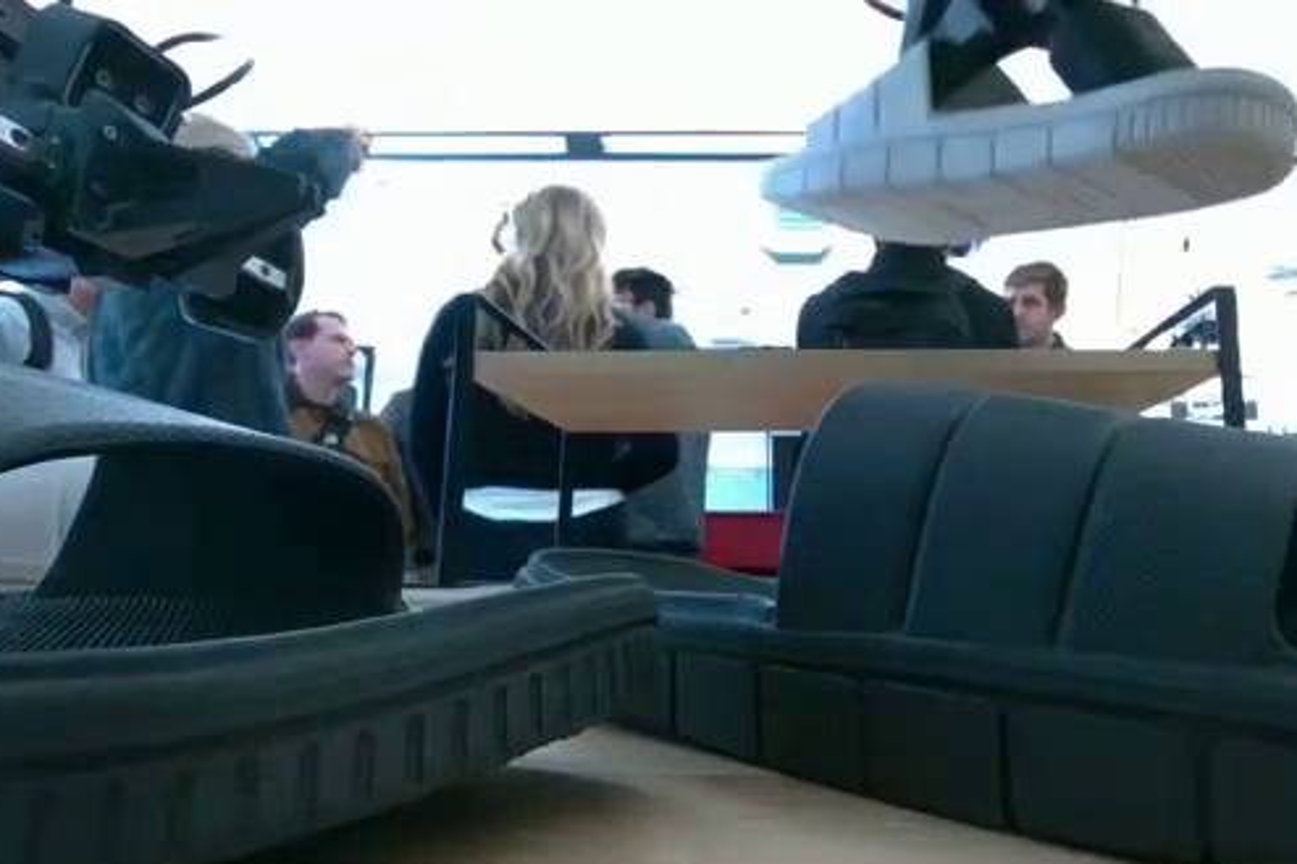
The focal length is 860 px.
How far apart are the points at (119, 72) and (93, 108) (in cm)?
5.6
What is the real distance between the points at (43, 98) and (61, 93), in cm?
0.7
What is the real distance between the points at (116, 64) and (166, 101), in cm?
2.6
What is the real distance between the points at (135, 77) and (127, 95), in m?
0.009
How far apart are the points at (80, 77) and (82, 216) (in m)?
0.078
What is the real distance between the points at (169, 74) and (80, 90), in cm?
4.1
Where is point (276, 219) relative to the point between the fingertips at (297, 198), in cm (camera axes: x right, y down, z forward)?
-1.0, 0.8, 0.3
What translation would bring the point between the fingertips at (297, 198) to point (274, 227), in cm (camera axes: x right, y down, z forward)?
-1.3, 1.0, 0.5
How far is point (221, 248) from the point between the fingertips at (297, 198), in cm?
4.2
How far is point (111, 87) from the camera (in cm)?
37.0
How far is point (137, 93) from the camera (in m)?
0.380
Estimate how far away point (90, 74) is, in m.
0.360
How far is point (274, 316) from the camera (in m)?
0.446
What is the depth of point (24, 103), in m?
0.346
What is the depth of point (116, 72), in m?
0.369
